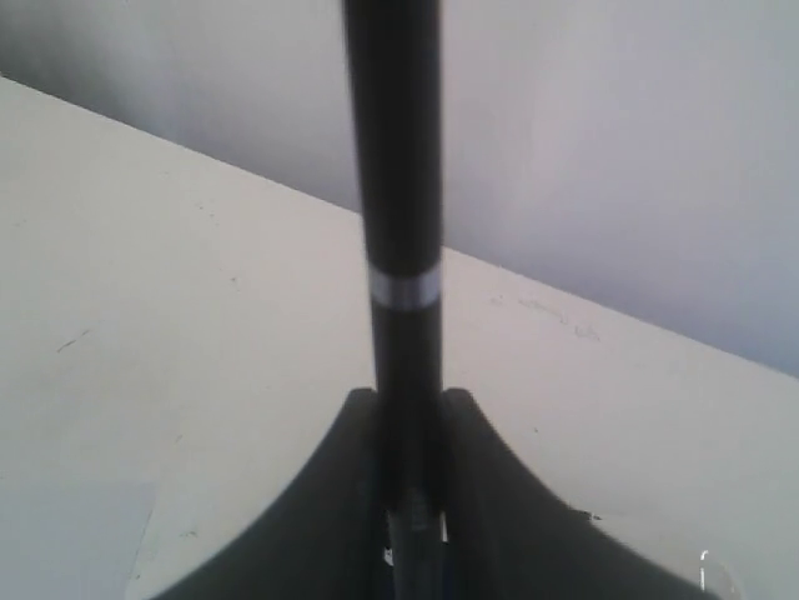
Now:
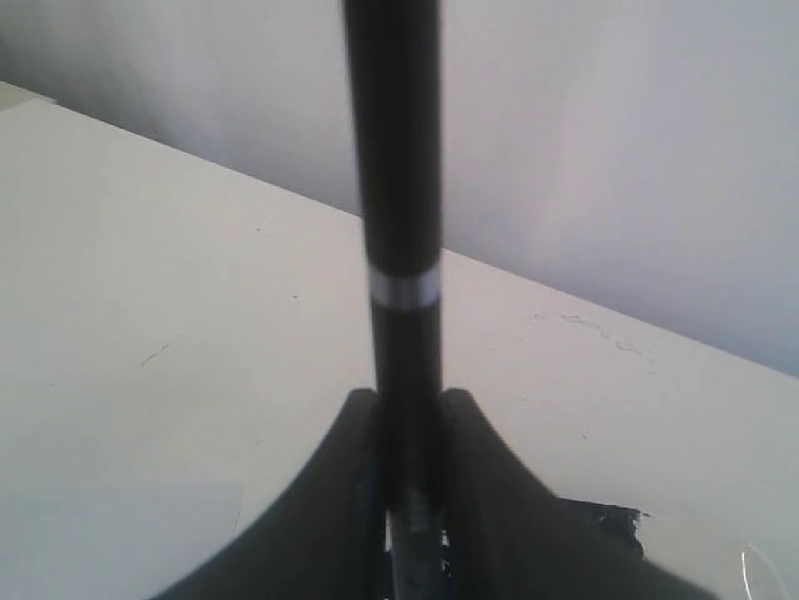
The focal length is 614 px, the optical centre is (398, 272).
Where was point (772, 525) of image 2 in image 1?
[737, 531]
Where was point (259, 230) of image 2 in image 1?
[200, 208]
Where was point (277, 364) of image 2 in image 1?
[207, 352]
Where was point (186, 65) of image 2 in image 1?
[131, 32]
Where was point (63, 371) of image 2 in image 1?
out of view
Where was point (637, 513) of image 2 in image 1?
[587, 516]
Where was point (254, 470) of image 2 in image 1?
[170, 470]
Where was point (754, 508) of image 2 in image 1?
[718, 511]
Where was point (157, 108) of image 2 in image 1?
[105, 79]
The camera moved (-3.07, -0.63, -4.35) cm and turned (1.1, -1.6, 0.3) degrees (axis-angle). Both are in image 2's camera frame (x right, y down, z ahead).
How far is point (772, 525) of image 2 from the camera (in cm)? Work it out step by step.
In image 1: (737, 531)
Lens distortion: small
Without the rotation = (737, 531) rotated by (-1.1, 1.6, -0.3) degrees = (764, 547)
Parallax in y = 547 - 525 = 22 px
Pixels from centre = 547 - 272 = 275 px
Depth = (focal length * move down - pixels from centre * move ahead) / parallax = (614 * (-0.63) - 275 * (-4.35)) / 22 = (-386.82 - (-1196.25)) / 22 = 809.43 / 22 = 36.8 cm
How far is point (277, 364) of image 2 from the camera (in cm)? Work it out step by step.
In image 1: (207, 352)
Lens distortion: small
Without the rotation = (207, 352) rotated by (-1.1, 1.6, -0.3) degrees = (226, 364)
Parallax in x = 226 - 277 = -51 px
Pixels from centre = 226 - 398 = -172 px
Depth = (focal length * move right - pixels from centre * move ahead) / parallax = (614 * (-3.07) - (-172) * (-4.35)) / (-51) = (-1884.98 - 748.2) / (-51) = -2633.18 / (-51) = 51.6 cm
